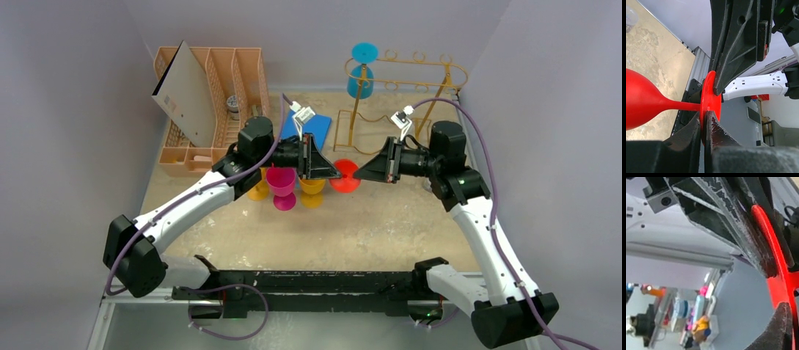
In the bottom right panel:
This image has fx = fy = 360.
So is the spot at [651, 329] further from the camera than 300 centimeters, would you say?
no
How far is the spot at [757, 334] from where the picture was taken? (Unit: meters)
0.797 meters
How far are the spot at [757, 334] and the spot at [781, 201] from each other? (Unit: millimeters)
300 millimeters
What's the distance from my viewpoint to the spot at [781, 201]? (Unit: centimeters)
78.8 centimeters
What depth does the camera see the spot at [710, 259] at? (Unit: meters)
0.975 meters
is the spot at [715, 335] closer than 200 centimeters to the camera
yes
